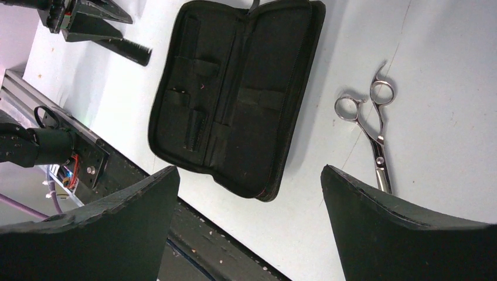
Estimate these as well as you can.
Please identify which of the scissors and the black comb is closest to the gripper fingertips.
The scissors sit closer.

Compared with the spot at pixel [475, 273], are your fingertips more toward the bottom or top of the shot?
The fingertips are closer to the top edge than the spot at pixel [475, 273].

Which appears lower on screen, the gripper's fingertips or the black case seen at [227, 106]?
The gripper's fingertips are lower in the image.

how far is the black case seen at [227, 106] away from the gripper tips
Estimated at 0.185 meters.

